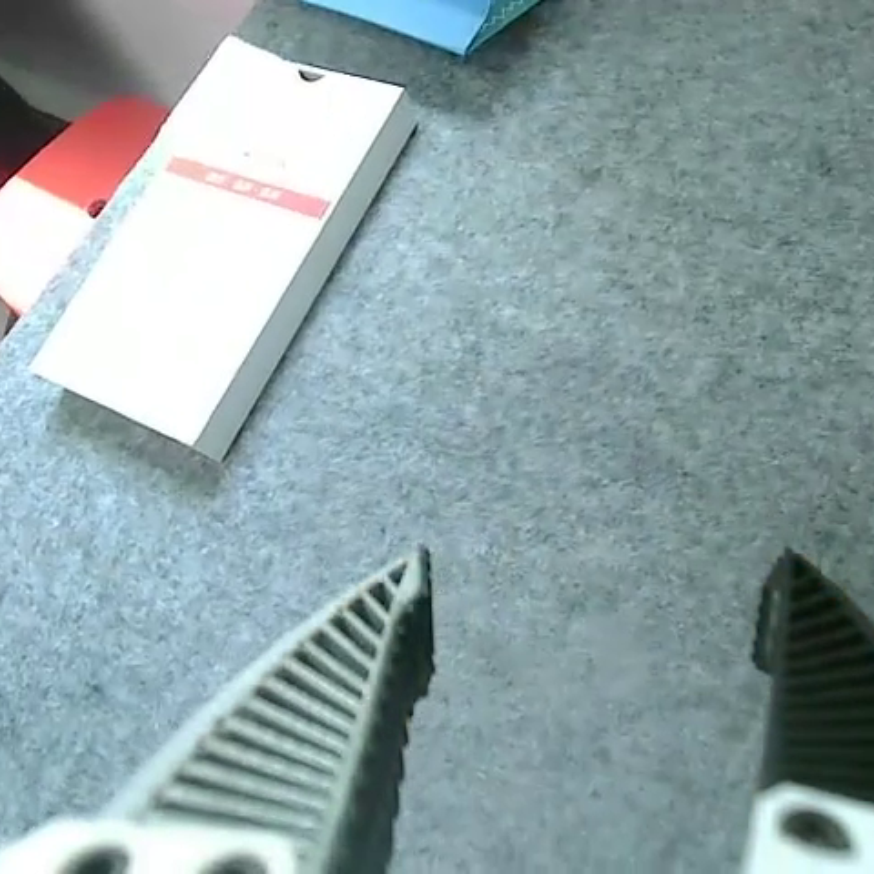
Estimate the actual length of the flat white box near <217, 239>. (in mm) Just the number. 182
